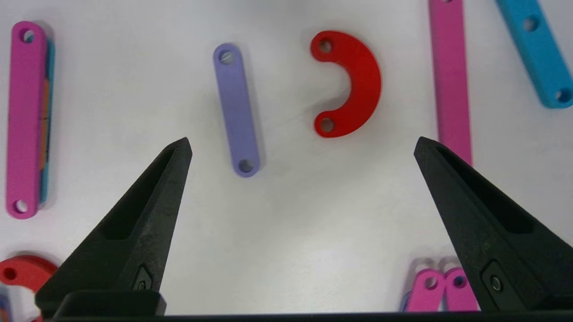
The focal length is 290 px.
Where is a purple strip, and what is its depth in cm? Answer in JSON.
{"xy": [236, 109], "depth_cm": 19.1}
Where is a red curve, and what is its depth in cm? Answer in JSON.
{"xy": [353, 85], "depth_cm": 18.8}
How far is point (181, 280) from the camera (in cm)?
21.1
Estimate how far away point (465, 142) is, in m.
0.189
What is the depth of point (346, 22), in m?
0.190
